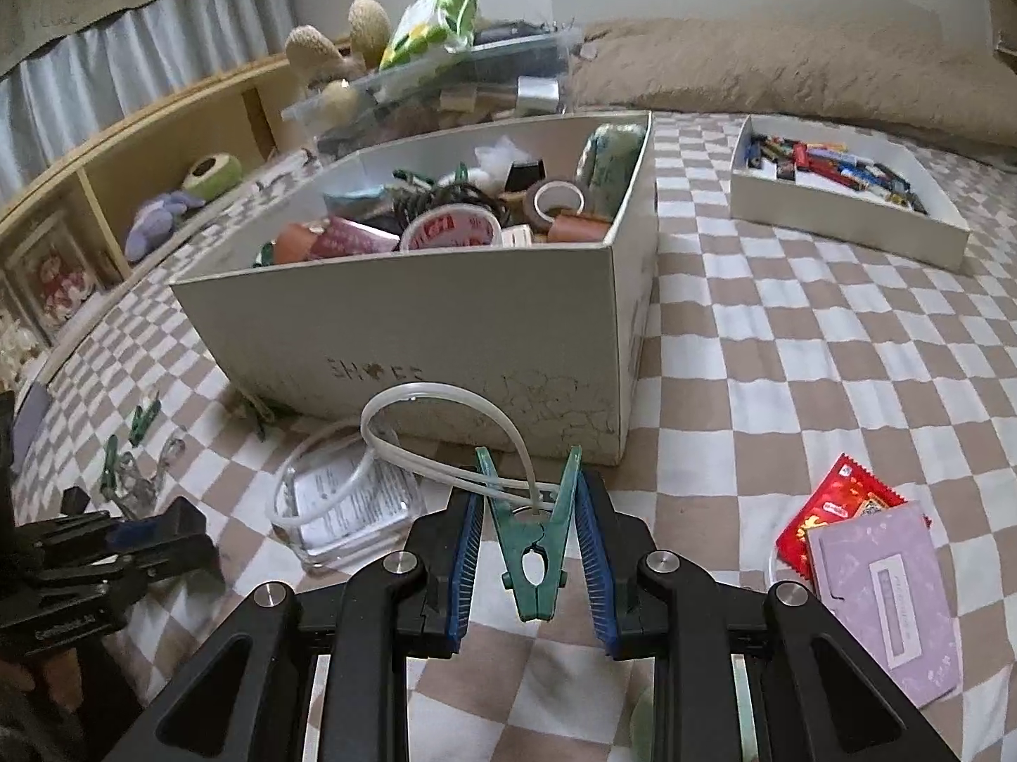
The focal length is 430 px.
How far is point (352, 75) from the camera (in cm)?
40.2
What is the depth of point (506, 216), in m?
0.257
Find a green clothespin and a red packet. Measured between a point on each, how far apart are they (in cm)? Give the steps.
Green clothespin: at (520, 528), depth: about 11.7 cm
Red packet: at (848, 493), depth: about 15.2 cm
Gap across the image: about 14.8 cm
Depth gap = 15.2 - 11.7 = 3.5 cm
Straight-line distance = sqrt(gap across the image^2 + depth gap^2) = sqrt(14.8^2 + 3.5^2) = 15.2 cm
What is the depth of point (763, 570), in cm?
14.6
